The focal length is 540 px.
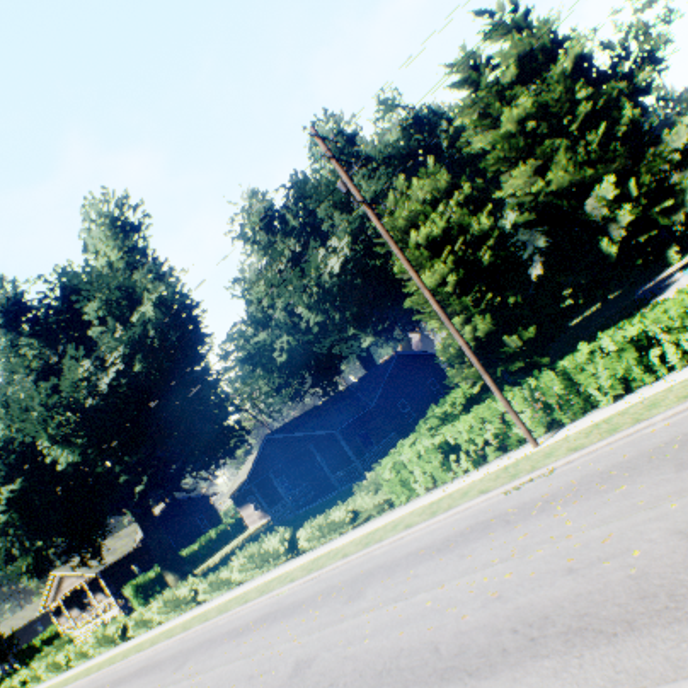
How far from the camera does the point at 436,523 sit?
1550 centimetres

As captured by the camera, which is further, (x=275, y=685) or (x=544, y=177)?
(x=544, y=177)

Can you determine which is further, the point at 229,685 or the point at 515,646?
the point at 229,685

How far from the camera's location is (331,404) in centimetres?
4004

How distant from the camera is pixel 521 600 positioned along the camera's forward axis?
28.3 feet

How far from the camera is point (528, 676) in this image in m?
6.71

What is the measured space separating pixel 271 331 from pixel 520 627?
45104 mm

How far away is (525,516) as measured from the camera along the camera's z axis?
12039 millimetres

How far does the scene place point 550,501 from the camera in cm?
1205

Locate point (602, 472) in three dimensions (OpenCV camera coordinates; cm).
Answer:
(537, 278, 1199)

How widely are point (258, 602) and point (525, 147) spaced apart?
40.6 metres

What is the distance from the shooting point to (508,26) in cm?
4674

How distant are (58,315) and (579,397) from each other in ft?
93.9

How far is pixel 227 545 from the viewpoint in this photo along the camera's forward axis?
47.6 m

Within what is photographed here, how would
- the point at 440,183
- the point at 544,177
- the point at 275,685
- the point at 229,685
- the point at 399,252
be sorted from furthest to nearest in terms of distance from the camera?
the point at 544,177
the point at 440,183
the point at 399,252
the point at 229,685
the point at 275,685

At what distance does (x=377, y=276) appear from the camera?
46915mm

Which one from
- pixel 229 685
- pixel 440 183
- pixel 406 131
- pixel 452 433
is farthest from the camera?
pixel 406 131

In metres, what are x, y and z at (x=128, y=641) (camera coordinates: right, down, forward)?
(-12.21, 16.87, 28.24)

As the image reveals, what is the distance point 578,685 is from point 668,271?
40.5m

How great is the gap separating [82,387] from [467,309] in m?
20.0

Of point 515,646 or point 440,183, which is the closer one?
point 515,646

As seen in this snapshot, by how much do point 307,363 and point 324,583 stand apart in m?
34.7

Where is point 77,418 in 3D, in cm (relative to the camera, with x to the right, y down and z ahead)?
(-1390, 389, 2671)
